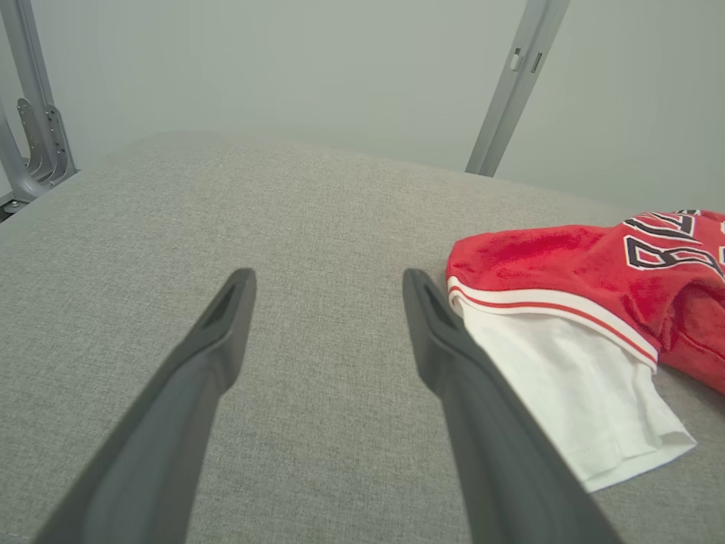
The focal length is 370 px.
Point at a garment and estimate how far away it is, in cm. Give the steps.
Pixel: (652, 285)
Edges: (614, 226), (646, 469)
Apparent size = sqrt((646 - 614)**2 + (469 - 226)**2) = 245 px
Actual size ~ 15.8 cm
Depth = focal length * actual size / apparent size = 370 * 15.8 / 245 = 23.9 cm
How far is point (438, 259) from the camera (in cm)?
30.0
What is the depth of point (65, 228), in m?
0.28
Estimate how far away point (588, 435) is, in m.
0.20
